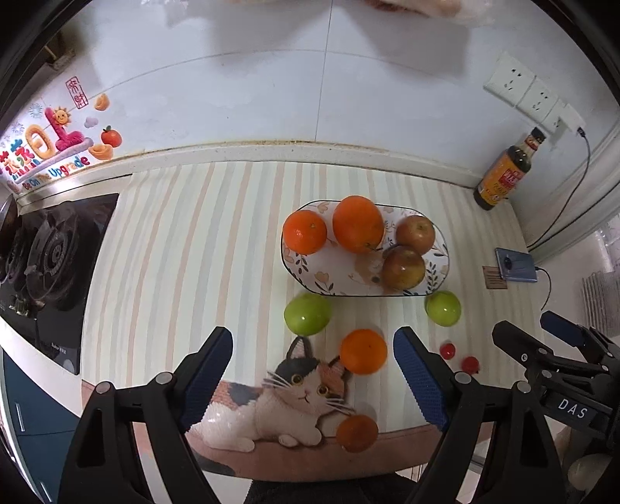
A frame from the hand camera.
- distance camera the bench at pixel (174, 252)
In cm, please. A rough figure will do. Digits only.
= 35
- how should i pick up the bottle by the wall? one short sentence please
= grip it firmly around the body and keep it upright so it doesn't tip or spill.
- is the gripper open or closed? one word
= open
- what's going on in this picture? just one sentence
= a kitchen counter with a striped cover and a cat design holds a patterned dish and various fruits, with a stove on the left and black gripper parts in front.
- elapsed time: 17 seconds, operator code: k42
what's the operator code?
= it's k42
